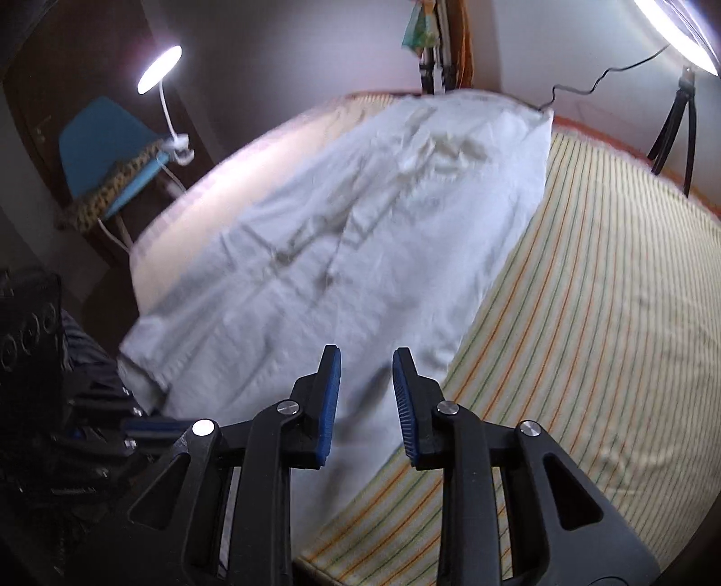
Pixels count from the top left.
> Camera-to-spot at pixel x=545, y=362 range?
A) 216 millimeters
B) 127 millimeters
B) 127 millimeters
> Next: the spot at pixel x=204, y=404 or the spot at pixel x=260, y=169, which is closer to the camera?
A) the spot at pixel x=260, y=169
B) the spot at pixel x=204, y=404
B) the spot at pixel x=204, y=404
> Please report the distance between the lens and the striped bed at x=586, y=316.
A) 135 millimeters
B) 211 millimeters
A) 135 millimeters
